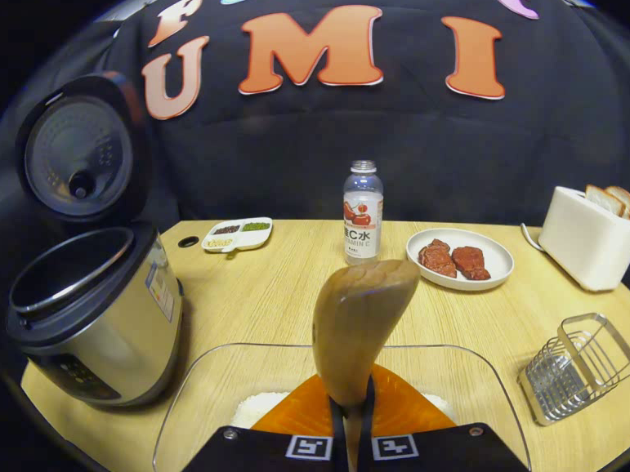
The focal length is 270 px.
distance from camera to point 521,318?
259mm

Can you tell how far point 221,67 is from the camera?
539mm

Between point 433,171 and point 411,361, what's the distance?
523mm

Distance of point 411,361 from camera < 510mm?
yes

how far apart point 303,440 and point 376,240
376mm

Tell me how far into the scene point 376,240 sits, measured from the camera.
415mm

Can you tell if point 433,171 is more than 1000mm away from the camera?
no

